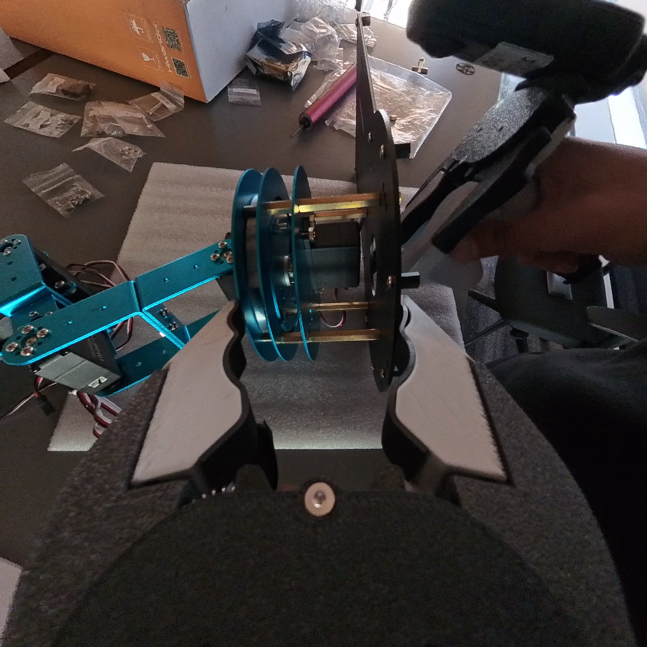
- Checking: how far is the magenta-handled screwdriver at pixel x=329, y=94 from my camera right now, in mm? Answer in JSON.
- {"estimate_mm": 353}
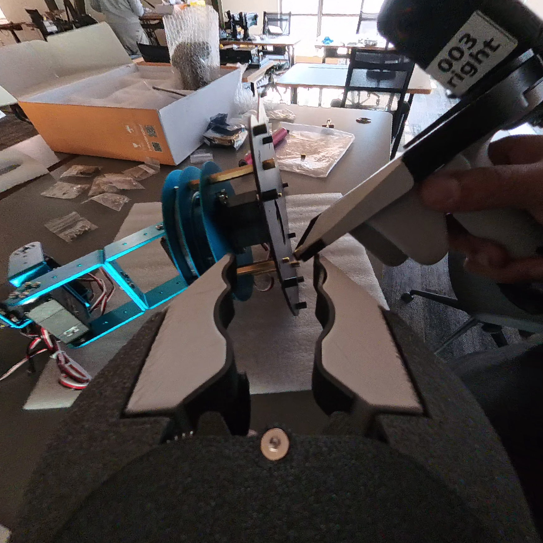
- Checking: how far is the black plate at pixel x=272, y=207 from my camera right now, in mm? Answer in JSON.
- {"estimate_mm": 150}
